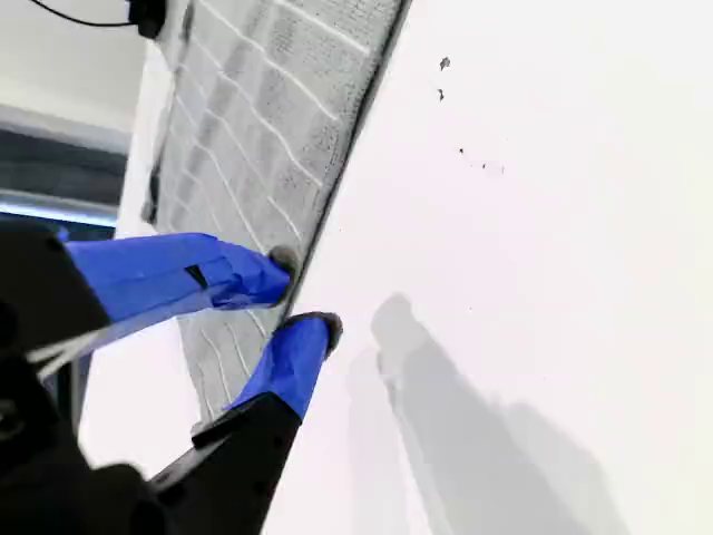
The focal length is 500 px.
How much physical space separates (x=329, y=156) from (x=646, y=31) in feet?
0.400

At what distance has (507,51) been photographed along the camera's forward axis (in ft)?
0.438

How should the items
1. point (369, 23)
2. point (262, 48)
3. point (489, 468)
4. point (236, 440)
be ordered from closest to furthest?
point (236, 440) → point (489, 468) → point (369, 23) → point (262, 48)

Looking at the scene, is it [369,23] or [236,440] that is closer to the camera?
[236,440]

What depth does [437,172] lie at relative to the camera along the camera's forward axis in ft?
0.497

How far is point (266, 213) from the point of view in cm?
24.9

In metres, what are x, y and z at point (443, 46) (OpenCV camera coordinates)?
(0.025, -0.067, 0.154)

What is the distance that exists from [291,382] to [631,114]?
0.091 m

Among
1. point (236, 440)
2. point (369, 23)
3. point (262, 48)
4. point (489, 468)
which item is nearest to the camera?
point (236, 440)

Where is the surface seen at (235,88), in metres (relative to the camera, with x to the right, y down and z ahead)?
(-0.074, -0.106, 0.300)

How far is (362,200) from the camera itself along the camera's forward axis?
0.598 feet

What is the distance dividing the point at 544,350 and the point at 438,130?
73 mm

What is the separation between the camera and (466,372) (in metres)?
0.133

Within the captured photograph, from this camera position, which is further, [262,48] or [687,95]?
[262,48]

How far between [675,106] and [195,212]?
0.313m

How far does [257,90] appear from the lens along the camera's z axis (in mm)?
268

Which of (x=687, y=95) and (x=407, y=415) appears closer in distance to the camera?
(x=687, y=95)

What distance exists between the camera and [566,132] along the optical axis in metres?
0.117

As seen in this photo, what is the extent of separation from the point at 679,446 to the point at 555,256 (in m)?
0.044

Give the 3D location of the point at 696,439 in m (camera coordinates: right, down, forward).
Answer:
(0.060, 0.031, 0.090)

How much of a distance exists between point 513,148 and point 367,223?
63 mm

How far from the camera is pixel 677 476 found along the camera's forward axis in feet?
0.301

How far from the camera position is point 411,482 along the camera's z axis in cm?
14.7
